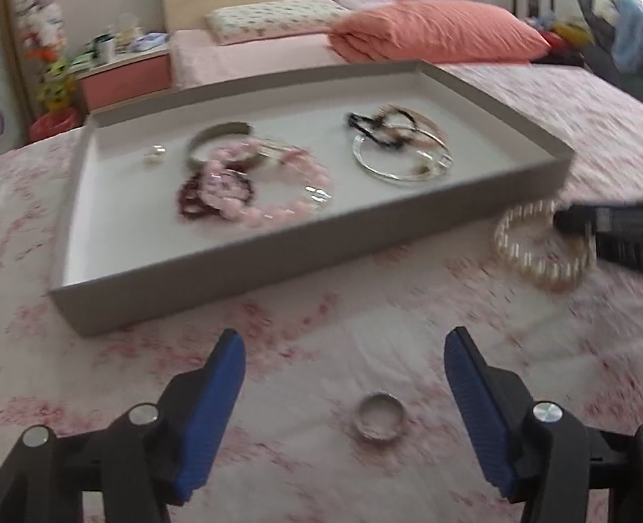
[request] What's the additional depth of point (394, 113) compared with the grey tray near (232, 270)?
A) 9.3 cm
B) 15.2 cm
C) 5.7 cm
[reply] B
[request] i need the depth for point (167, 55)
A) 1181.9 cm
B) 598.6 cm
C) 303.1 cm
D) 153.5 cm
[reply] D
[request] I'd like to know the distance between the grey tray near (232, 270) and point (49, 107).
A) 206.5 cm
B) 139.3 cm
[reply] A
